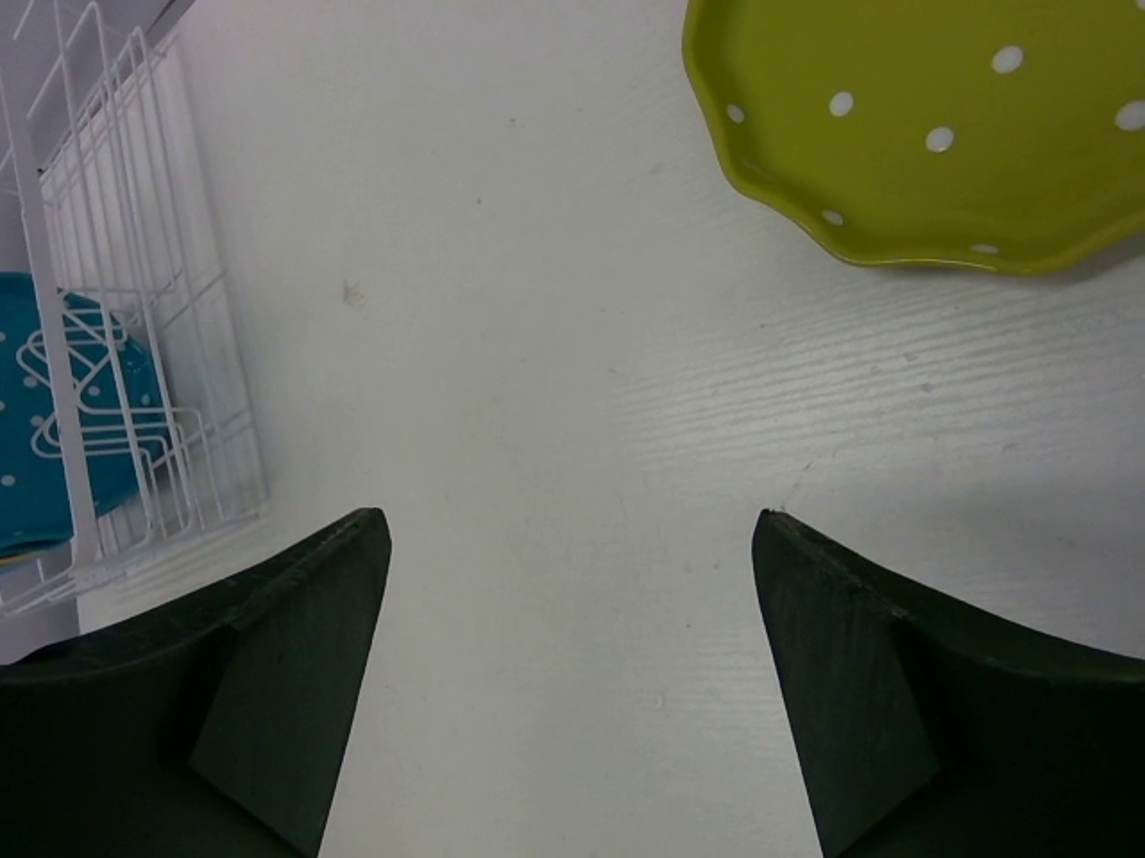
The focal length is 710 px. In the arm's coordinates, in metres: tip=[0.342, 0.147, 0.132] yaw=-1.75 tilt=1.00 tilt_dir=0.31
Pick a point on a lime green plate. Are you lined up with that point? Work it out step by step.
Lime green plate: pixel (943, 133)
Going straight down, the gripper lands at: (788, 477)
Error right in the image: about 0.053 m
Error up in the image: about 0.108 m
Image right, in the arm's axes = (cos(yaw), sin(yaw)) = (cos(-1.75), sin(-1.75)) = (-0.178, -0.984)
Image up, in the arm's axes = (-sin(yaw), cos(yaw)) = (0.984, -0.178)
Move = error right * image right + error up * image up = 0.053 * (-0.178, -0.984) + 0.108 * (0.984, -0.178) = (0.097, -0.071) m
Goal = tip + move = (0.342, 0.147) + (0.097, -0.071) = (0.439, 0.076) m
Distance to move = sqrt(0.097^2 + (-0.071)^2) = 0.120 m
Lined up (within 0.02 m)? 0.120 >= 0.02, so no
